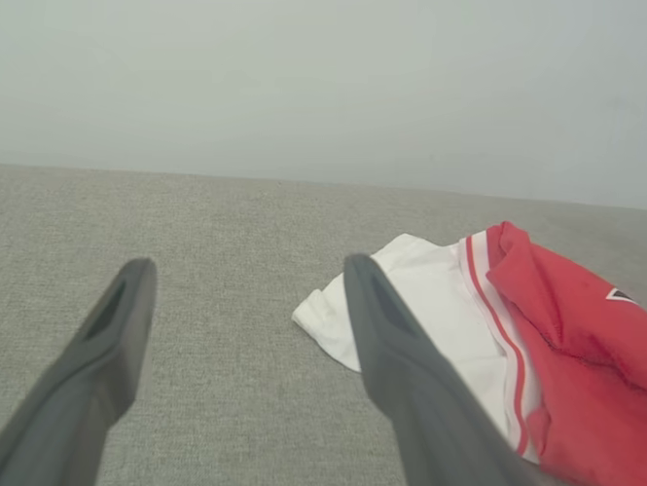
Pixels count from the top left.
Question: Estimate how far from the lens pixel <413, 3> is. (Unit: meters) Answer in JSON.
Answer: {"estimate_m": 0.553}

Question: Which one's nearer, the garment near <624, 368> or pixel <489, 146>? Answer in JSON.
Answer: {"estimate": "garment near <624, 368>"}

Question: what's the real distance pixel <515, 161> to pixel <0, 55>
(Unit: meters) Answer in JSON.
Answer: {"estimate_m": 0.669}

